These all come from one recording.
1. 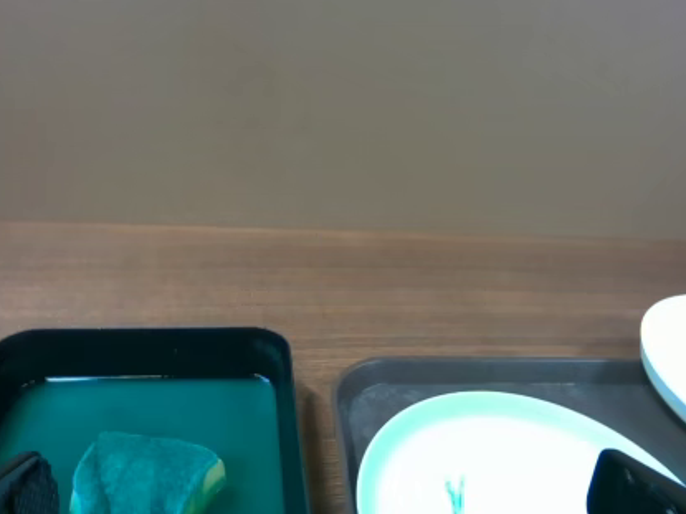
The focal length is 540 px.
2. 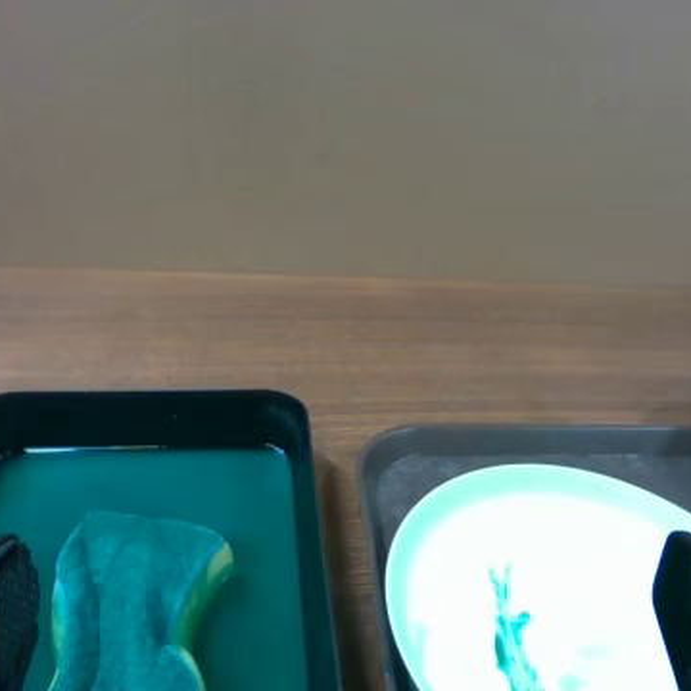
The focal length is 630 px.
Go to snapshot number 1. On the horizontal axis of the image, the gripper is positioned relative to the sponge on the right.
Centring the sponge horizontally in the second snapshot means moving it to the right.
